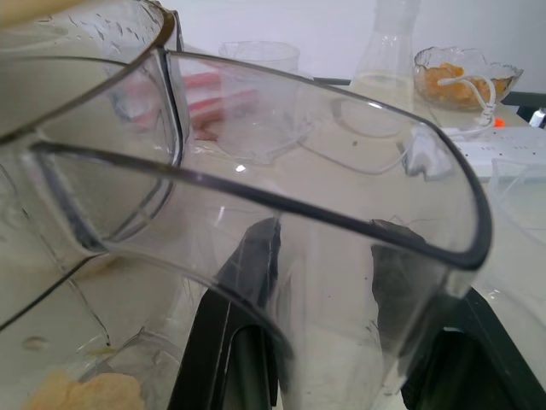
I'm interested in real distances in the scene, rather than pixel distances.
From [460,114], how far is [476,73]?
0.11 meters

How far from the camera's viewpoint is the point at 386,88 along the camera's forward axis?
45.9cm

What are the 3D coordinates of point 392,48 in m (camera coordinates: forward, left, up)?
(0.424, -0.156, 0.198)

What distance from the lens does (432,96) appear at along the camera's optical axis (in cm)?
51.1

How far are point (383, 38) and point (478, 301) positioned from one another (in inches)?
16.47

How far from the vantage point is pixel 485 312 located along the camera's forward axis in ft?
0.22

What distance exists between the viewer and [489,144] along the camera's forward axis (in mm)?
409

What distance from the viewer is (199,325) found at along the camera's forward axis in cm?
6.2

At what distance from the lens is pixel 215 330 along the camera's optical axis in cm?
6.1

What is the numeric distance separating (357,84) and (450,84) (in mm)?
175

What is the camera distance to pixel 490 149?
399mm

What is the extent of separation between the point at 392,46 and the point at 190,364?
1.513 ft

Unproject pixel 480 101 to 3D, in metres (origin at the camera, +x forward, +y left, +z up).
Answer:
(0.492, -0.312, 0.152)

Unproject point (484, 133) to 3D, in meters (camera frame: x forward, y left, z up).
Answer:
(0.440, -0.283, 0.093)

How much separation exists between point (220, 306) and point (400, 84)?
483mm

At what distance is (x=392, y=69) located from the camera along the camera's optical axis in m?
0.45

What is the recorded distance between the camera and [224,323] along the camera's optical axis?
6.2cm
